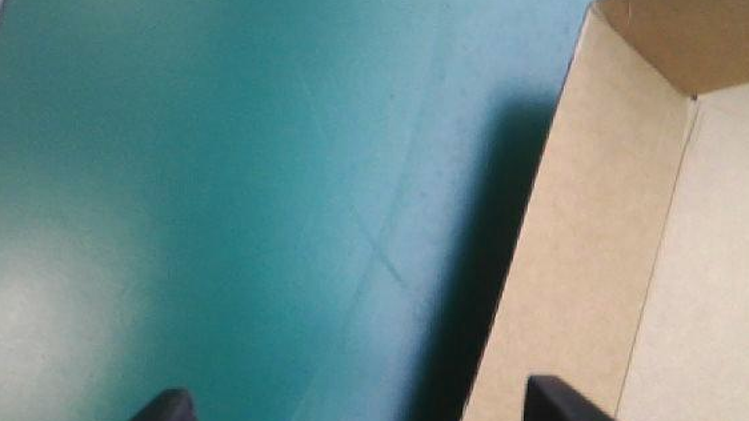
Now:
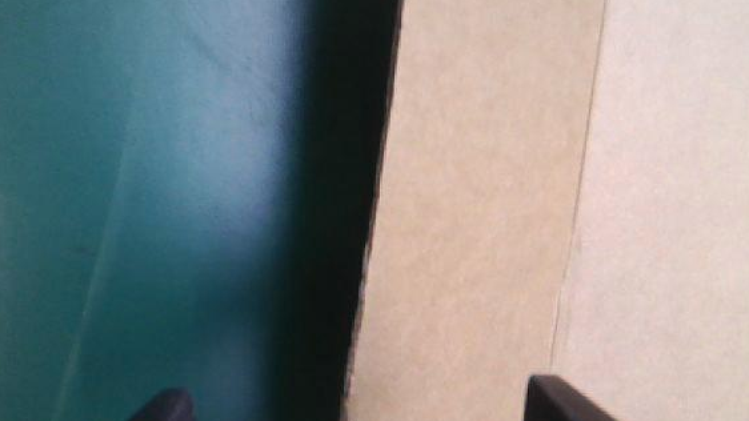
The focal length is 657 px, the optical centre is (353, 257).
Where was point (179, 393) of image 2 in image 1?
on the gripper
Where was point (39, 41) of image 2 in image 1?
[306, 262]
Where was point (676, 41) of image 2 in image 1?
[703, 317]
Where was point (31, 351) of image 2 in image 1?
out of view
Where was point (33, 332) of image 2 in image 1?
[261, 418]
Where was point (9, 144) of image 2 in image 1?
[278, 311]
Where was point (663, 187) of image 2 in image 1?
[688, 417]
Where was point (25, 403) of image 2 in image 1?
out of view
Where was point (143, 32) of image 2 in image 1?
[359, 264]
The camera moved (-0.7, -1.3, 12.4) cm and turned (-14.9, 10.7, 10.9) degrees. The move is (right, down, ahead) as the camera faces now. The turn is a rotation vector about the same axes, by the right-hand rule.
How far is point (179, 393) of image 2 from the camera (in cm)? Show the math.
Match in image 1: it moves with the camera, so can't triangulate
Depth by eye: about 11.2 cm
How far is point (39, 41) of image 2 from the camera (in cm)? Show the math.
Match in image 1: (306, 262)
Lens distortion: small
Without the rotation = (306, 262) rotated by (14.9, -10.7, -10.9) degrees = (161, 107)
Disparity in x = 161 - 39 = 122 px
Pixels from centre = 161 - 353 = -192 px
Depth = (focal length * move right - pixels from centre * move ahead) / disparity = (657 * (-0.7) - (-192) * 12.4) / 122 = (-459.9 - (-2380.8)) / 122 = 1920.9 / 122 = 15.7 cm
